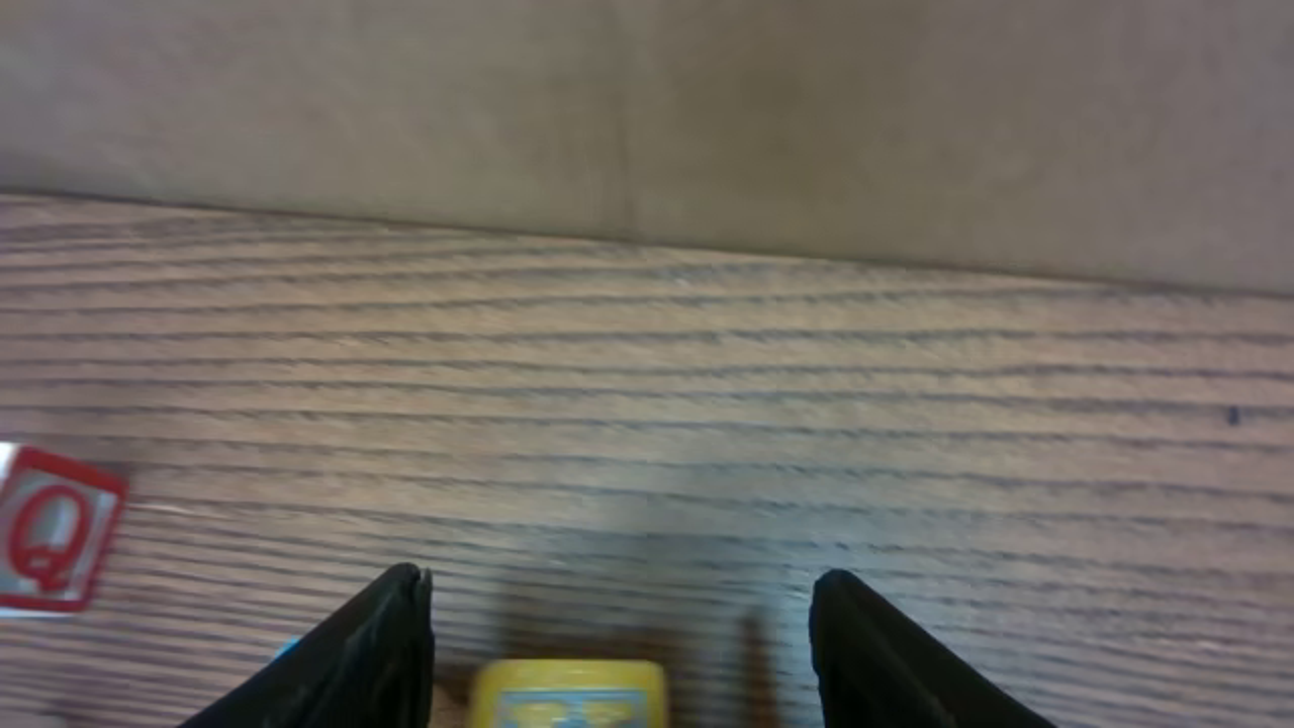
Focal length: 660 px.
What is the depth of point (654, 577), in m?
0.14
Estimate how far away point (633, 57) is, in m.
0.12
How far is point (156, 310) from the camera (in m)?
0.17
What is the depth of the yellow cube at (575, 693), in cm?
10.5
